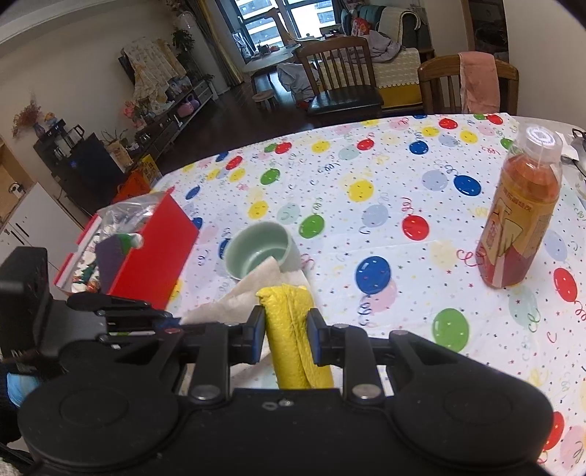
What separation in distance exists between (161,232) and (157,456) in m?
0.415

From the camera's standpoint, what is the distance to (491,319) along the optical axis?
0.756 ft

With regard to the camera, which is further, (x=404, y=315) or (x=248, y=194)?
(x=248, y=194)

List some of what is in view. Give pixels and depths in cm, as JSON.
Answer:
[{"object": "red box", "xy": [145, 252], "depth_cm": 37.6}, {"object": "capped drink bottle", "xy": [519, 216], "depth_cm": 17.0}, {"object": "pink towel", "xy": [478, 82], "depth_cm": 65.7}, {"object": "rolled yellow cloth", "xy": [289, 329], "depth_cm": 13.3}]

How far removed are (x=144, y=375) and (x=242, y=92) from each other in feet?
14.705

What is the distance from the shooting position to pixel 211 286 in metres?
0.401

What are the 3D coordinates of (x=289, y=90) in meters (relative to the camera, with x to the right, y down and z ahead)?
(0.020, -1.478, 2.210)

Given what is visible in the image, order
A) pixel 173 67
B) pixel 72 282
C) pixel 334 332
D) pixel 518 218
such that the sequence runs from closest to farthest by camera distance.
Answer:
pixel 334 332
pixel 518 218
pixel 72 282
pixel 173 67

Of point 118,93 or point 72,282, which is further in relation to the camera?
point 118,93

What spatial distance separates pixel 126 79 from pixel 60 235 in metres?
2.239

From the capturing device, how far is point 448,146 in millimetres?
414

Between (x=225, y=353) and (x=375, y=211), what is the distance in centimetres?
34.7

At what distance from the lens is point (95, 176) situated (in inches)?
73.37

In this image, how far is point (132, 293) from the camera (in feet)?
1.136

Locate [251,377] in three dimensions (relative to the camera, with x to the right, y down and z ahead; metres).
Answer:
(-0.041, 0.146, 0.290)

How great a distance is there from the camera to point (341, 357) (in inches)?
3.94

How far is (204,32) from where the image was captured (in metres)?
3.319

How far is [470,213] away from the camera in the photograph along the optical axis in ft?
1.047
